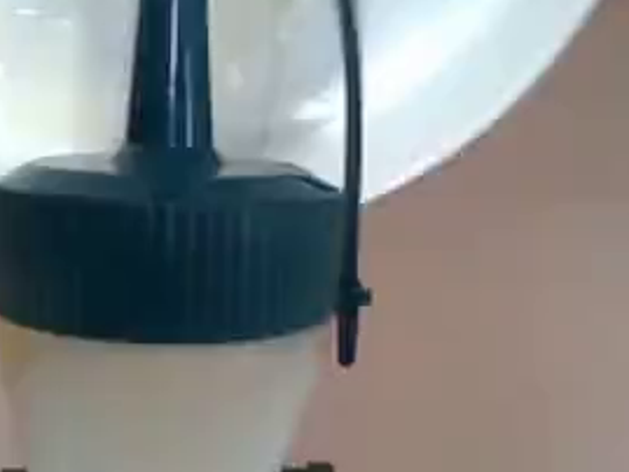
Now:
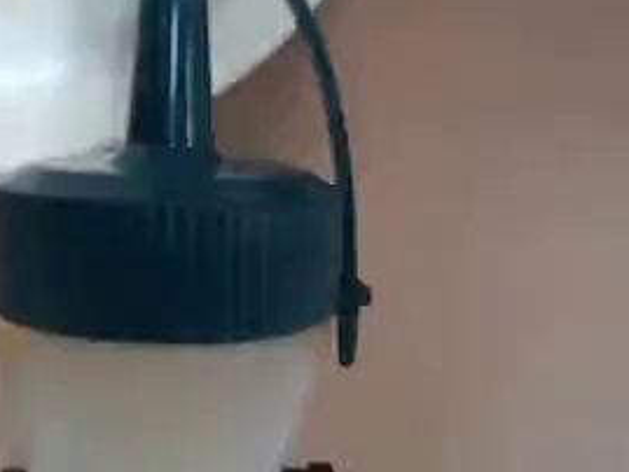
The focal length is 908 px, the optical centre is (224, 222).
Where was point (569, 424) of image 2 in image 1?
out of view
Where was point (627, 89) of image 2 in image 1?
out of view
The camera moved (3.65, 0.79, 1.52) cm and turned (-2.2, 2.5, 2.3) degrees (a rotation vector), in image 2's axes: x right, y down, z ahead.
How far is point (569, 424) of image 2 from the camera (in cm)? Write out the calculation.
Match in image 1: out of view, so can't triangulate
Estimated depth ≈ 48.8 cm
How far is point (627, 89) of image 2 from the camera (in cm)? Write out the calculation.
Match in image 1: out of view, so can't triangulate
Estimated depth ≈ 28.2 cm
